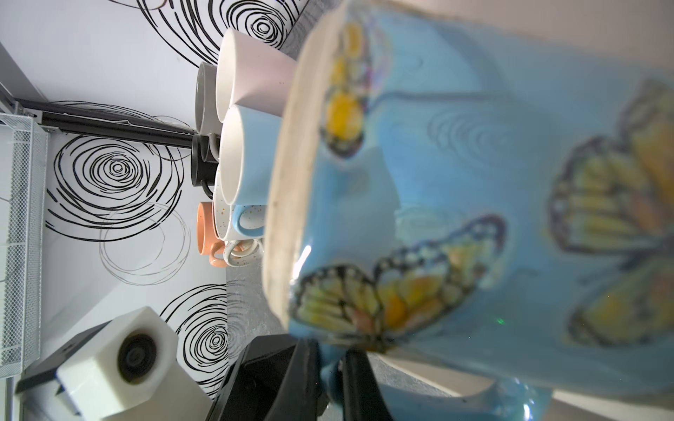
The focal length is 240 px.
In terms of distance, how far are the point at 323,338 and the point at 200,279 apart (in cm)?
71.5

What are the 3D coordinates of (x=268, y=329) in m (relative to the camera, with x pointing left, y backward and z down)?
(0.106, -0.407, 0.196)

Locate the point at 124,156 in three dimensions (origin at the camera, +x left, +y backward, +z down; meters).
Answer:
(0.538, -0.616, -0.129)

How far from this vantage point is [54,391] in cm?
9.4

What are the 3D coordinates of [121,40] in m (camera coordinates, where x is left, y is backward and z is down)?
(0.354, -0.401, -0.270)

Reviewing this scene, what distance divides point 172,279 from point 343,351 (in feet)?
2.355

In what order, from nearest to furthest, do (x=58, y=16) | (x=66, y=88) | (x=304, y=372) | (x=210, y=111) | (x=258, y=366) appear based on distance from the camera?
(x=304, y=372)
(x=258, y=366)
(x=210, y=111)
(x=58, y=16)
(x=66, y=88)

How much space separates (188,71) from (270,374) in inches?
21.51

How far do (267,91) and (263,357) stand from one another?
206mm

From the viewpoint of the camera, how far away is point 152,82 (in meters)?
0.505

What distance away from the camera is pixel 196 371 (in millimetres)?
641

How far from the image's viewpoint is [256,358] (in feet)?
0.487

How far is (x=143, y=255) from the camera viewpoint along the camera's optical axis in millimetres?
611

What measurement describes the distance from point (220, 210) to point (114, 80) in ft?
1.422

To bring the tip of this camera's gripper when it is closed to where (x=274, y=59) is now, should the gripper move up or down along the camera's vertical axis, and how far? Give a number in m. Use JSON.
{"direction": "up", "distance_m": 0.186}

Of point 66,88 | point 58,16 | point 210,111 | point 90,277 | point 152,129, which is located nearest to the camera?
point 210,111

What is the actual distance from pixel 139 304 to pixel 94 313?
3.24 inches

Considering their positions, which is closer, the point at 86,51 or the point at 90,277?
the point at 86,51

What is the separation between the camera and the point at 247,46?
21.1 cm

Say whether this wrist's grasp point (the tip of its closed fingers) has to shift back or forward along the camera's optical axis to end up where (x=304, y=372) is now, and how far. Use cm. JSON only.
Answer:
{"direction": "back", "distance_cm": 2.5}

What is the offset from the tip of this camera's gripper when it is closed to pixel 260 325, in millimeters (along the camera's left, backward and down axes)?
(127, -341, 151)

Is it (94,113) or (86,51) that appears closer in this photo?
(86,51)

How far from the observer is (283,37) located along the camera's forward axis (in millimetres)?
402

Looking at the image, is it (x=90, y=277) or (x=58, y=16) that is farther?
(x=90, y=277)

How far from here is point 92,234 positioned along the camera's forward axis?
0.562 metres

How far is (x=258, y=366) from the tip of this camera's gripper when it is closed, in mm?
81

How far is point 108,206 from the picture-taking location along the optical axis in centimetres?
58.7
